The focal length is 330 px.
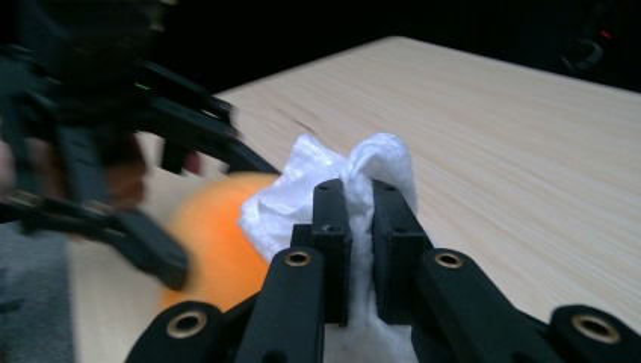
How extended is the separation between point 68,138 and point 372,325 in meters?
0.142

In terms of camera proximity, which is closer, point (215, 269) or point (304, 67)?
point (215, 269)

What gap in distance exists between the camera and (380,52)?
595 millimetres

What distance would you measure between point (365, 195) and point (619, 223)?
264 mm

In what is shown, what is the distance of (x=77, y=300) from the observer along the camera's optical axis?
23.7 centimetres

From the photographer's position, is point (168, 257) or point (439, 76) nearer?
point (168, 257)

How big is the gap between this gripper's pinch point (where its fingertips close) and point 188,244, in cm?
5.6

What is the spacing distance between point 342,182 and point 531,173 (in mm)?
278

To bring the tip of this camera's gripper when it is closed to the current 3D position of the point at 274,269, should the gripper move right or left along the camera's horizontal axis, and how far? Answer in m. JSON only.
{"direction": "left", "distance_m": 0.018}

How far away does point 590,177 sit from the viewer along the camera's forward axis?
0.288m

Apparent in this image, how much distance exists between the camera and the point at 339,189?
9.1 cm

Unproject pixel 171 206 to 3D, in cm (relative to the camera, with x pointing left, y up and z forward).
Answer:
(14.1, -2.4, 31.2)

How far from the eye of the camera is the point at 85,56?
0.145 metres

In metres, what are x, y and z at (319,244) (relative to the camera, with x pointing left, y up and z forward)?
(0.000, -0.014, 0.072)

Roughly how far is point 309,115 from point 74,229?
328mm

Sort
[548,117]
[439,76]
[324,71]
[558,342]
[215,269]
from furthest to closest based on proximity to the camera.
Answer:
[324,71]
[439,76]
[548,117]
[215,269]
[558,342]

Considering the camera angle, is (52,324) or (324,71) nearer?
(324,71)

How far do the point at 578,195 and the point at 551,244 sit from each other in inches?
2.69

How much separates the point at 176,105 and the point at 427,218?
20.1 cm

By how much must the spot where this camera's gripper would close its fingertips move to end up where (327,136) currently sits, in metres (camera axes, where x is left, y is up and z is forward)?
(0.001, 0.058, 0.269)

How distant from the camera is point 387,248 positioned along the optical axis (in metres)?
0.073

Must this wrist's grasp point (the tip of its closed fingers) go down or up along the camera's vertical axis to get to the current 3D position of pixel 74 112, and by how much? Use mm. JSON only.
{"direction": "up", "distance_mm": 37}

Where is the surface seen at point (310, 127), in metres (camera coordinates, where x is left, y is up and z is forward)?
(0.012, 0.065, 0.403)

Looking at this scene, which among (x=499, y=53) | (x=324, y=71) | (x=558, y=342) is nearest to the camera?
(x=558, y=342)

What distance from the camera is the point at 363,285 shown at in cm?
8.3

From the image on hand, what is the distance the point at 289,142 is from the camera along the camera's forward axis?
0.380 meters

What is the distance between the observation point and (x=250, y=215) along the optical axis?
0.105m
